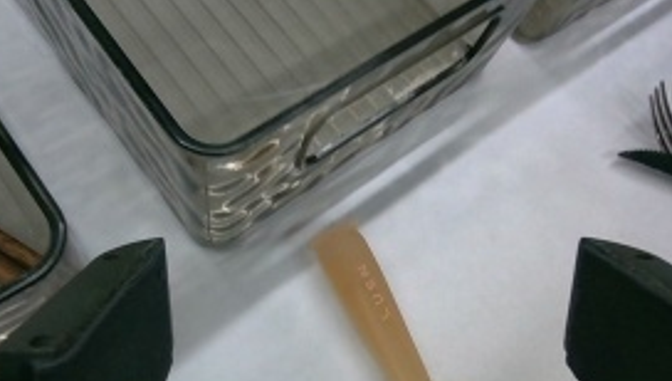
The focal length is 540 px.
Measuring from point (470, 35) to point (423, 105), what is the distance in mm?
33

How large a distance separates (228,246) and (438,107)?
0.11 meters

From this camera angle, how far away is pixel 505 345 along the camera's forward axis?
0.20 meters

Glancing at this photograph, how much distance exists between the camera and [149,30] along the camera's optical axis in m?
0.22

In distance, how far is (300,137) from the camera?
0.476 feet

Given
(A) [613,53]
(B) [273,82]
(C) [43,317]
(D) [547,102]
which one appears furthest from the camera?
(A) [613,53]

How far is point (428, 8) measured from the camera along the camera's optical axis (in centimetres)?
25.2

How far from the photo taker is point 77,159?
0.19m

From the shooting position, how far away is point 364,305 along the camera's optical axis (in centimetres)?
17.9

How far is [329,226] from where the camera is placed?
200 mm

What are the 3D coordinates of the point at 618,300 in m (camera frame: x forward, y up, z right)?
(0.084, -0.018, 0.045)

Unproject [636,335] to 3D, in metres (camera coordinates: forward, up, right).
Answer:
(0.081, -0.022, 0.046)

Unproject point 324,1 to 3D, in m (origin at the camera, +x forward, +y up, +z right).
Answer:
(0.241, 0.083, -0.005)

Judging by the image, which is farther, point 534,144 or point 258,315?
point 534,144

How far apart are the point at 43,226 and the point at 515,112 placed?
0.636ft

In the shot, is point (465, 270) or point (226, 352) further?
point (465, 270)

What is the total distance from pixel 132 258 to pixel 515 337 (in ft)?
0.51

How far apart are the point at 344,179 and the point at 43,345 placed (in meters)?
0.15

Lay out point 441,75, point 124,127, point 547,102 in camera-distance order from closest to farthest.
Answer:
point 124,127 < point 441,75 < point 547,102

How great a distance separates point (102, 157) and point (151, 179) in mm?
22

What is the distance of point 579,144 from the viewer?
0.24 meters

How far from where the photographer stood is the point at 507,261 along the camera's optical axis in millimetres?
210
